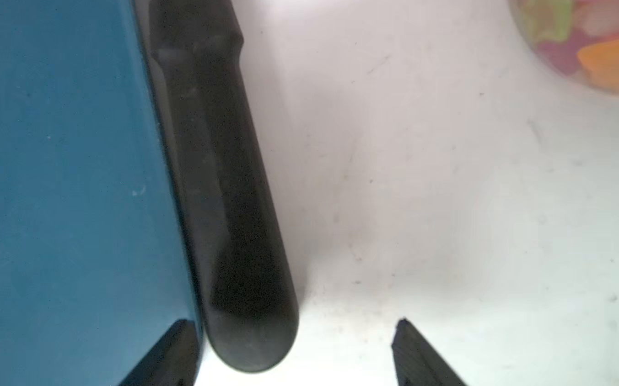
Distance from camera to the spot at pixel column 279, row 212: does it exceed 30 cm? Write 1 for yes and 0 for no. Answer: 0
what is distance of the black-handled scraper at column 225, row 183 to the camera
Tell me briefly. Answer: Maybe 10.1 cm.
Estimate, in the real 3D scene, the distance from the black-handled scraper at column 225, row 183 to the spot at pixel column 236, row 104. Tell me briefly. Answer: approx 2.5 cm
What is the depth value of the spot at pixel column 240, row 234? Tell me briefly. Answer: 10.3 cm from the camera.
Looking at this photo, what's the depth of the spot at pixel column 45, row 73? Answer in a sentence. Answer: I'd estimate 11.1 cm.
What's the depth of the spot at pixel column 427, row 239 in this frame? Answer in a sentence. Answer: It's 12.2 cm away.
